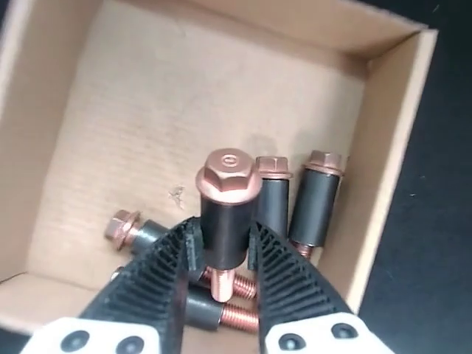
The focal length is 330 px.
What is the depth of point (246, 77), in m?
0.17
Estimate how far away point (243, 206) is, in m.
0.12
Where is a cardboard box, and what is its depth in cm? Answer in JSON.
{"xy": [122, 91], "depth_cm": 16.6}
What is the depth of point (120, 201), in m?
0.17
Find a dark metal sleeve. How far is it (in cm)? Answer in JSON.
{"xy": [318, 187], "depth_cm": 15.5}
